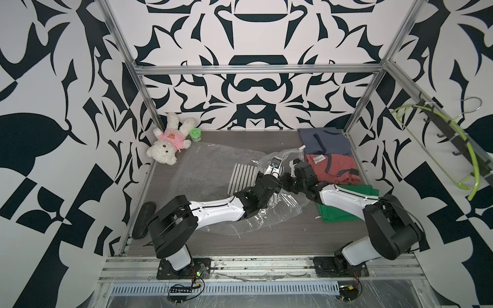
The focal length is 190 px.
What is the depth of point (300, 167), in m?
0.724
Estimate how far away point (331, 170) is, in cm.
102.7
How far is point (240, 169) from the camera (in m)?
1.033
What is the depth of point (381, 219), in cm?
45.6
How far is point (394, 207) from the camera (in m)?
0.469
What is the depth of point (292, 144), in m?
1.152
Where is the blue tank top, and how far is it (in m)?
(322, 140), 1.149 m
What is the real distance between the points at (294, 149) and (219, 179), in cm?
40.3
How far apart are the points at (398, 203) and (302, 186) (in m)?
0.296
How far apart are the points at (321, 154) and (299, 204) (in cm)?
44.2
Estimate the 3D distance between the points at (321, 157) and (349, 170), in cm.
15.1
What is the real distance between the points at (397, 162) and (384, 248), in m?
0.566
